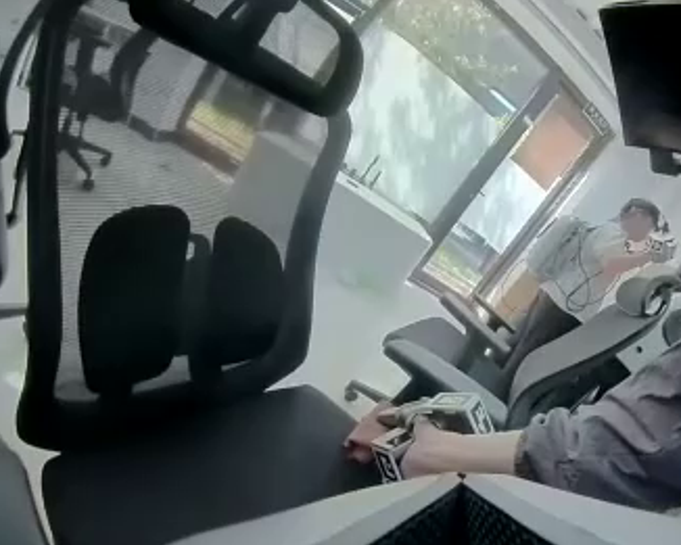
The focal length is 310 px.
More than 4 ft between the camera and point column 483, row 44? Write 1 for yes and 0 for no.
1
What depth would a depth sensor at the camera report for point column 494, row 147?
Depth: 9.2 ft.
Is point column 381, row 266 more distant from the camera than 3.8 ft? Write 1 for yes and 0 for no.
1
What depth does the camera see point column 191, row 487 at?
Roughly 1.2 ft from the viewpoint.
From where this photo was taken, how far away is point column 537, row 145?
Maybe 9.0 ft.
Quick one: depth of point column 410, row 168?
9.7 ft or so.
